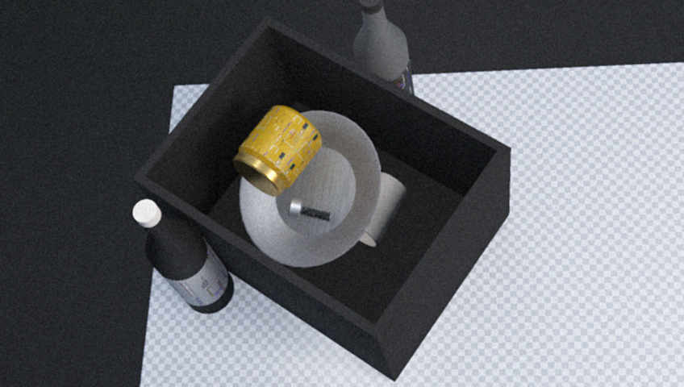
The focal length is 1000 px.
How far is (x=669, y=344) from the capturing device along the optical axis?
1.355 metres

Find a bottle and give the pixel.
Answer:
[185, 260]

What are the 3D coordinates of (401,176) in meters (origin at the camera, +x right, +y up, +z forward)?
(0.090, 0.026, 1.512)

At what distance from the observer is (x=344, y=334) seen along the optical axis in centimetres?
131.2

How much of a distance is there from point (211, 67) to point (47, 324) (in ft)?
2.434

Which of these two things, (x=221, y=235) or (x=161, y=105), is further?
(x=161, y=105)

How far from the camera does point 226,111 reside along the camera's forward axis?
142.0cm

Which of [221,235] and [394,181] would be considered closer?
[221,235]

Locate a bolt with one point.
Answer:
(299,210)

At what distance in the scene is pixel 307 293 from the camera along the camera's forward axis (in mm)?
1225

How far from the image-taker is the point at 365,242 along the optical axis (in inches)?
57.90

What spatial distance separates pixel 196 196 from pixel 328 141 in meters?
0.220

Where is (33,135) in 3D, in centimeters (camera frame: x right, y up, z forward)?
(-77.2, 14.6, 249.1)

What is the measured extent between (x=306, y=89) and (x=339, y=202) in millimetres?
219

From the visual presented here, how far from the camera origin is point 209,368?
143.4 centimetres

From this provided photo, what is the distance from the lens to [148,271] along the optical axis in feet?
7.525

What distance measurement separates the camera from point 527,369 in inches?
53.87

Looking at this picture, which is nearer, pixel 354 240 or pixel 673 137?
pixel 354 240

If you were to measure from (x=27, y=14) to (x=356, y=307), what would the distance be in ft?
5.311
